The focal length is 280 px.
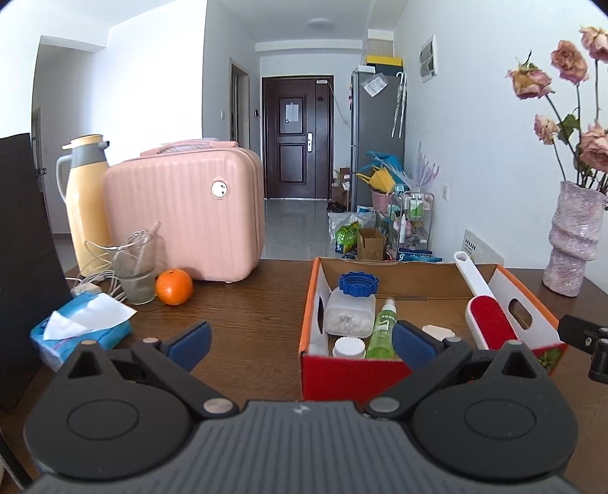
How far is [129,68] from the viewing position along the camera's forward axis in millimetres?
2154

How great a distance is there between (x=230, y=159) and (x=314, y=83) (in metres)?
4.507

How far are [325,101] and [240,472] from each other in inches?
191.20

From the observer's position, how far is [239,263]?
48.3 centimetres

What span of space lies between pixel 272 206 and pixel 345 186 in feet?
4.001

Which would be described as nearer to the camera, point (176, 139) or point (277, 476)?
point (277, 476)

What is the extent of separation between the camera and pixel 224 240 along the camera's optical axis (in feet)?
1.529

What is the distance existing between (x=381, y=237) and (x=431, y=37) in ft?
5.683

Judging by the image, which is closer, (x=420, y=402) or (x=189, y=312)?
(x=420, y=402)

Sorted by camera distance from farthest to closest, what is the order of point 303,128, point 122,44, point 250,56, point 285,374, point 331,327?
point 303,128 → point 250,56 → point 122,44 → point 331,327 → point 285,374

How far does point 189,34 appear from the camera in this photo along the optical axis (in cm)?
202.3

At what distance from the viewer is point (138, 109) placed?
2.332 m

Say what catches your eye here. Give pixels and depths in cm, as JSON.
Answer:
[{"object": "tissue pack", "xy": [82, 331], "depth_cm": 25.5}]

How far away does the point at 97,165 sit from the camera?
474 mm

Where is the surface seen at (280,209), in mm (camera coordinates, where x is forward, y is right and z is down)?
(4163, -325, -648)

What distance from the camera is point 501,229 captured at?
3.425 feet

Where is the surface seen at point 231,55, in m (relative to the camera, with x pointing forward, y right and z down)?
(2.824, -0.881, -2.452)

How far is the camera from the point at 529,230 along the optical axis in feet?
2.730
